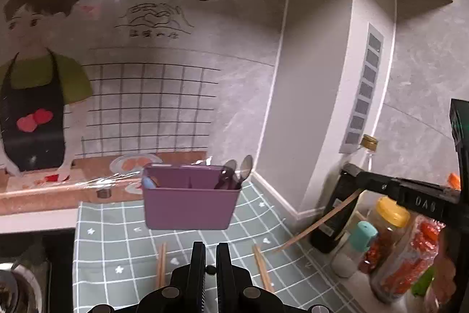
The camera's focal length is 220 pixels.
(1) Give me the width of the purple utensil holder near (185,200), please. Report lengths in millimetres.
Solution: ~178 mm
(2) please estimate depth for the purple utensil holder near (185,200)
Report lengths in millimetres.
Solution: ~411 mm
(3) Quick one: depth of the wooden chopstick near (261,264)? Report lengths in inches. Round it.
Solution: ~16 in
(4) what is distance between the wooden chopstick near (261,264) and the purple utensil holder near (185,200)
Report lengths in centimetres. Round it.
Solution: ~19 cm
